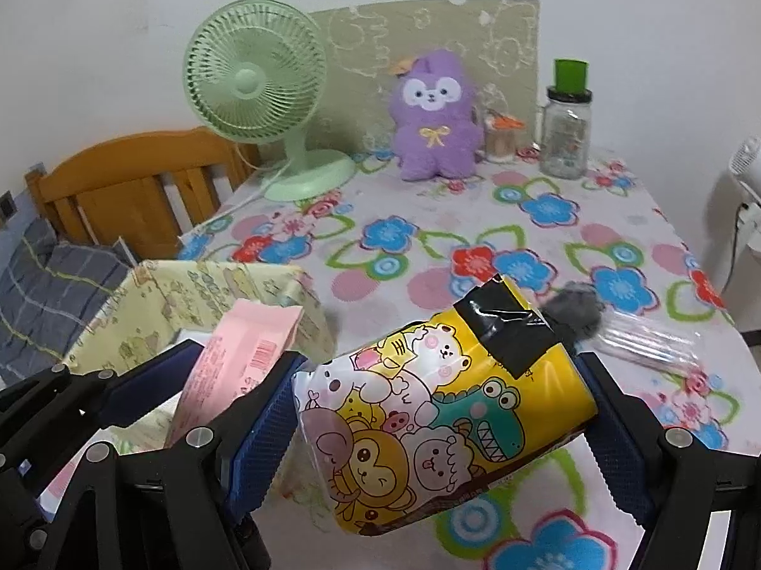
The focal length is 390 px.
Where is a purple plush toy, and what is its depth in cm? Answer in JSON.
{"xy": [437, 137], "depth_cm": 58.2}
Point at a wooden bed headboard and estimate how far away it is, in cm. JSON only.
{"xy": [110, 183], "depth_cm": 74.3}
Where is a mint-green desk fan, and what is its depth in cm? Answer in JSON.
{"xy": [254, 77], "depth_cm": 43.1}
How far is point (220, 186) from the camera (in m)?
0.783
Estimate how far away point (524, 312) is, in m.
0.109
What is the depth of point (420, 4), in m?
0.572
